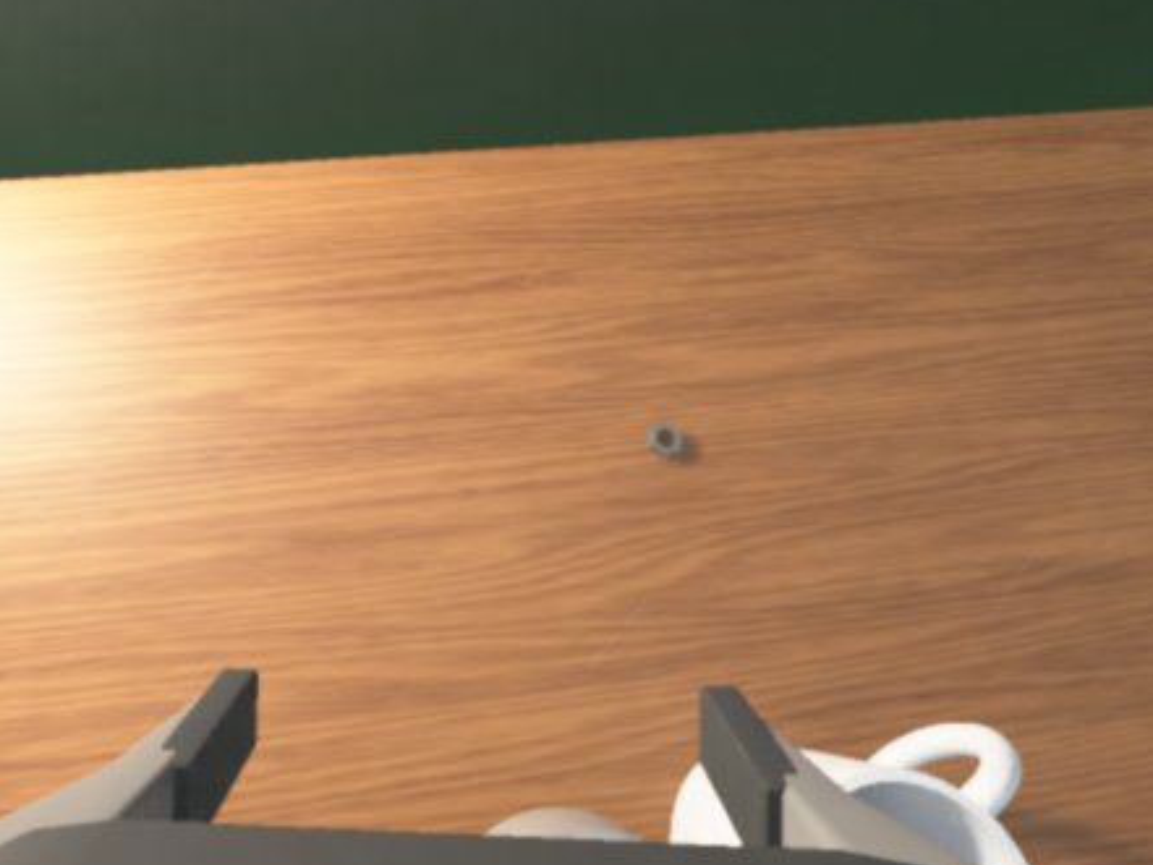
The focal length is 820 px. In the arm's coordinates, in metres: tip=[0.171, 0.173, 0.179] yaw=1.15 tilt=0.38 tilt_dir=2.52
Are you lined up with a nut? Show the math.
Nut: pixel (670, 432)
Going straight down, the gripper lands at: (437, 690)
Error right in the picture ~ 0.100 m
Error up in the picture ~ 0.108 m
Picture right, in the arm's axes = (cos(yaw), sin(yaw)) = (cos(1.15), sin(1.15)) = (0.408, 0.913)
Picture up, in the arm's axes = (-sin(yaw), cos(yaw)) = (-0.913, 0.408)
Move = error right * picture right + error up * picture up = 0.100 * (0.408, 0.913) + 0.108 * (-0.913, 0.408) = (-0.058, 0.135) m
Target = tip + move = (0.171, 0.173) + (-0.058, 0.135) = (0.113, 0.308) m
Distance to move = sqrt((-0.058)**2 + 0.135**2) = 0.147 m
Lined up (within 0.02 m)? 0.147 >= 0.02, so no
